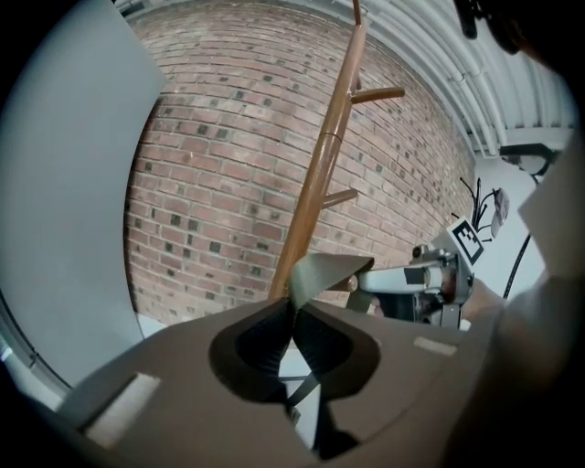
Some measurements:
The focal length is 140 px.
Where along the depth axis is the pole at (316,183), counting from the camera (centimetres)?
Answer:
about 15.7 centimetres
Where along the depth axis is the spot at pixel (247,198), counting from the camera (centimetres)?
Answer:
about 46.2 centimetres
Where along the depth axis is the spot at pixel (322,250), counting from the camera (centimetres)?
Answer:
about 56.4 centimetres
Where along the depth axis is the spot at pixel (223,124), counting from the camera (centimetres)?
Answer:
about 38.5 centimetres
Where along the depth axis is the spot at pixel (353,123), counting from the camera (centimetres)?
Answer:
about 46.3 centimetres
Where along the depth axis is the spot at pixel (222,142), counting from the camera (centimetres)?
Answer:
about 40.0 centimetres
